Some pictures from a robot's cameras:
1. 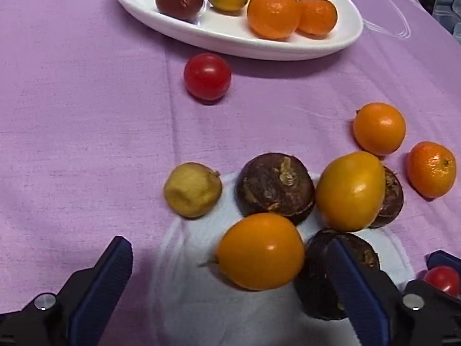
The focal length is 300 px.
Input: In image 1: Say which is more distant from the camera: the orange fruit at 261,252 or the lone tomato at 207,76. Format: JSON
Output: {"estimate": "lone tomato"}
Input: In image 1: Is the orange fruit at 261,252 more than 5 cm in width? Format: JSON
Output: {"estimate": false}
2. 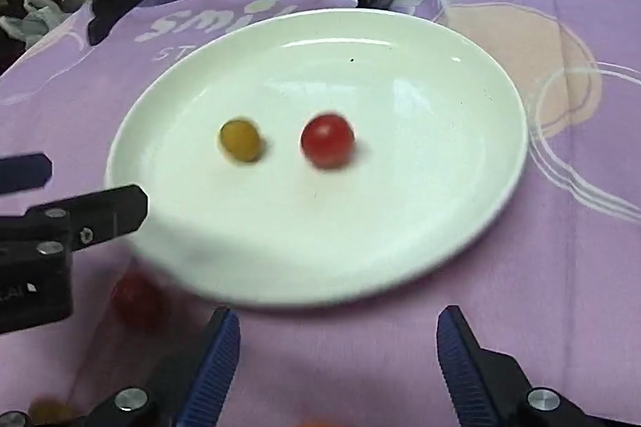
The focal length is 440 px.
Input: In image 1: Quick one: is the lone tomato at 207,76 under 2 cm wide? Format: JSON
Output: {"estimate": false}
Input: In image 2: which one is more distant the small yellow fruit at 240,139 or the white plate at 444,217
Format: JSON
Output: {"estimate": "small yellow fruit"}
